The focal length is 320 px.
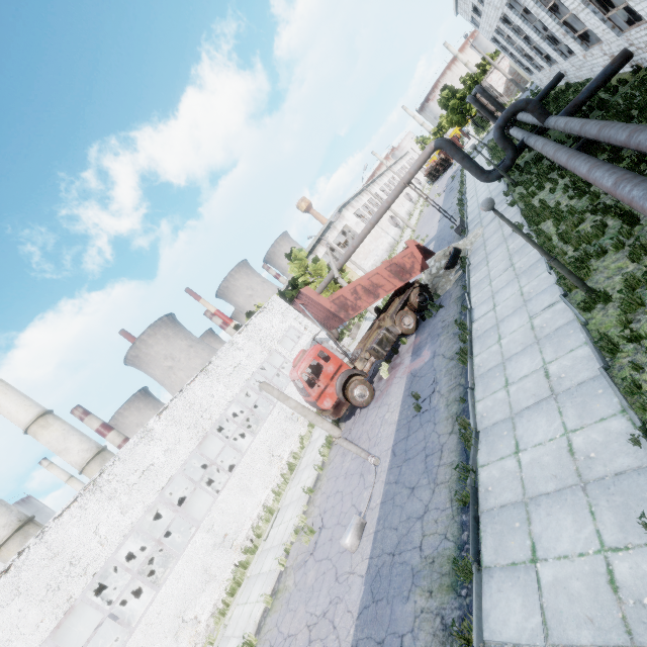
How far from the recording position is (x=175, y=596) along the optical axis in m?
13.5

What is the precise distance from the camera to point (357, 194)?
52219 mm

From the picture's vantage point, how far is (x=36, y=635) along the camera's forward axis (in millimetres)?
11148

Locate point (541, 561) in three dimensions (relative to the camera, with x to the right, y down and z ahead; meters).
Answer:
(3.30, 3.61, 4.90)

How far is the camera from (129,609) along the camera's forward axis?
1716 centimetres

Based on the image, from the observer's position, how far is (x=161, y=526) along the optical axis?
1153 inches

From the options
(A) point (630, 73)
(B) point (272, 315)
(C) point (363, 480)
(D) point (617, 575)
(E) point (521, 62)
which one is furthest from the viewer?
(E) point (521, 62)

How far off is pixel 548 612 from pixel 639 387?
3693 mm

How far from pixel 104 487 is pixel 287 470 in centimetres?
922

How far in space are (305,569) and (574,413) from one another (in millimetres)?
9224

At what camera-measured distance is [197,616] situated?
13.6 m

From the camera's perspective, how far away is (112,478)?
14.8m

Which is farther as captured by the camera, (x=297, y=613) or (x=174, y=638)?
(x=174, y=638)

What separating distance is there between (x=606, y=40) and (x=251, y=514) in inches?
1108

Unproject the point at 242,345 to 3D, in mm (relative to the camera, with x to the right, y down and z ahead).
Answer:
(-5849, 1562, 23250)

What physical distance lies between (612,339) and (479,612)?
5.30m

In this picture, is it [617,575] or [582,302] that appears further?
[582,302]

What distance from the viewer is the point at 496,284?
12273 mm

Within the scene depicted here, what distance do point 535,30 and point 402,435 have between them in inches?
1035

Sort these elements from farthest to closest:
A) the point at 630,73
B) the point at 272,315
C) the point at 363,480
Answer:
1. the point at 272,315
2. the point at 630,73
3. the point at 363,480

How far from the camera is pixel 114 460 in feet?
50.1

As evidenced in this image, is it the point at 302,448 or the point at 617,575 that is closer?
the point at 617,575

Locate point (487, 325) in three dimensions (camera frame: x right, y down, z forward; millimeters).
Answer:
(5518, 51, 10867)
